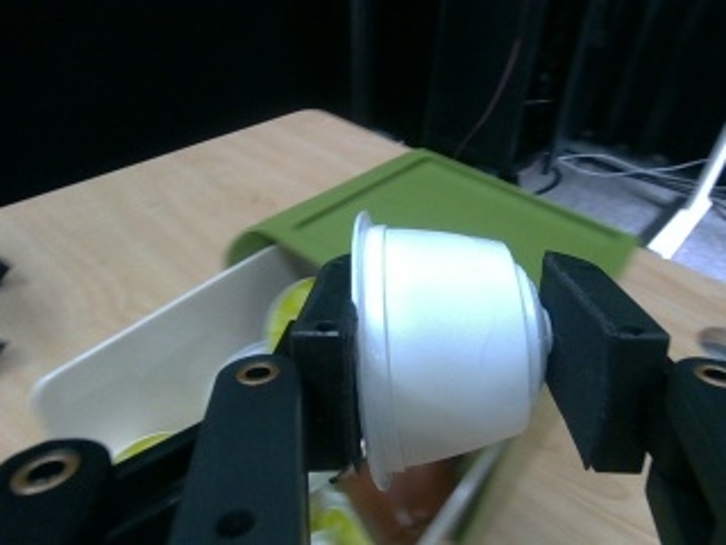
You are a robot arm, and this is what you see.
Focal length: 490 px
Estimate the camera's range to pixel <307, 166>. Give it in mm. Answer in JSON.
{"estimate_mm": 556}
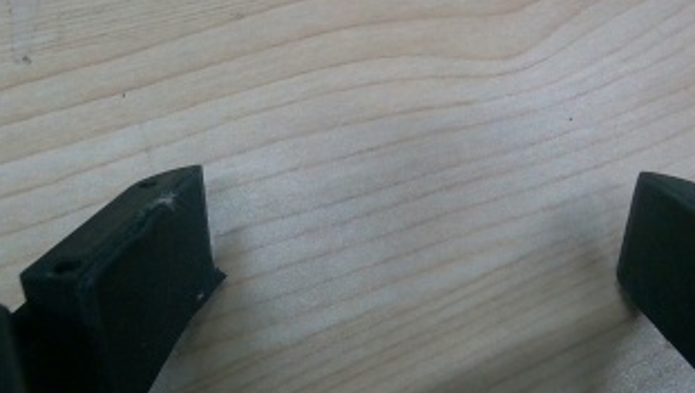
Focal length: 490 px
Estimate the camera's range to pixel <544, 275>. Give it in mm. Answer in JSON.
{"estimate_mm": 106}
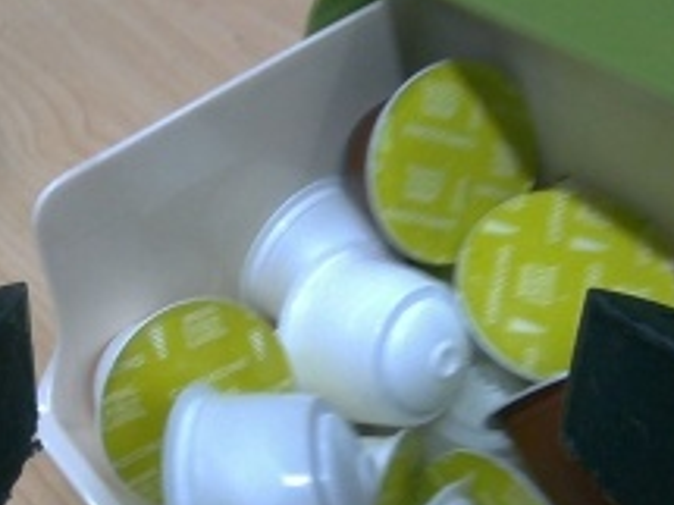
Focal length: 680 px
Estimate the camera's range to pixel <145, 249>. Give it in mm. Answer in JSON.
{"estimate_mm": 168}
